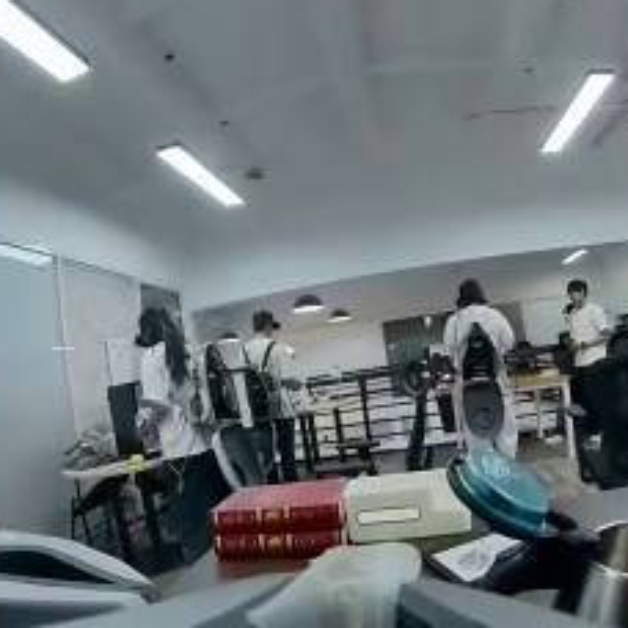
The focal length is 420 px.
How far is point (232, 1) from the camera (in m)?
2.320
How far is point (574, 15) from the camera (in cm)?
254.1
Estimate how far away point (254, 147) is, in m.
4.360
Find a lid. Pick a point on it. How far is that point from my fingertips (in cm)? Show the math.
Where the fingertips would meet: at (326, 571), depth ≈ 10.7 cm
Lid: at (491, 486), depth ≈ 26.7 cm
Ahead = object depth - fingertip depth = 26.7 - 10.7 = 16.0 cm
Right of the fingertips ≈ 10.0 cm
Down from the fingertips ≈ 2.1 cm
Distance = sqrt(ahead^2 + right^2 + down^2) = sqrt(16.0^2 + 10.0^2 + 2.1^2) = 19.0 cm
